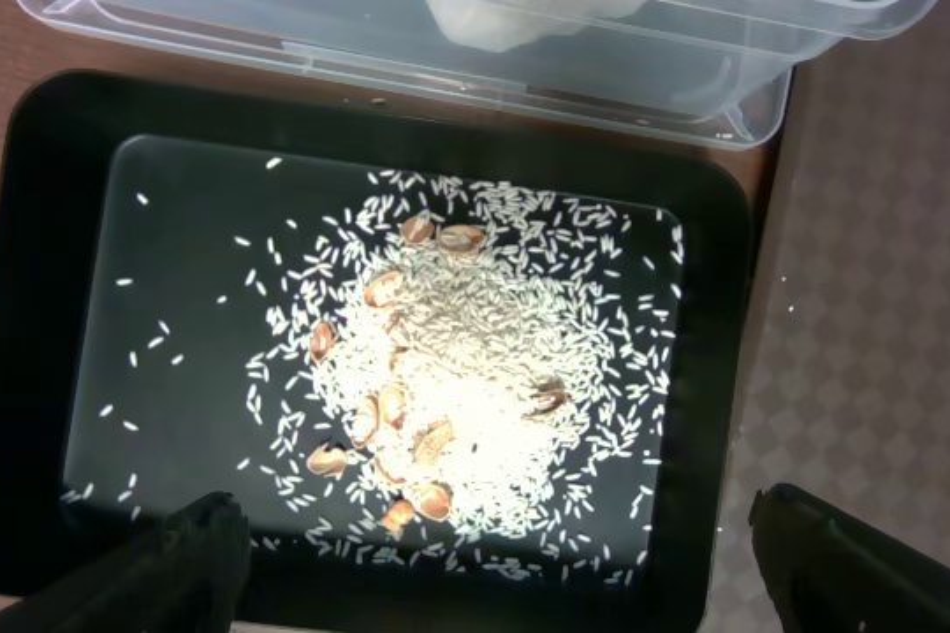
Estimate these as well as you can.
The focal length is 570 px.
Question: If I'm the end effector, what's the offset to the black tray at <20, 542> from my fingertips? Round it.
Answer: Left by 18 centimetres, down by 10 centimetres, forward by 8 centimetres

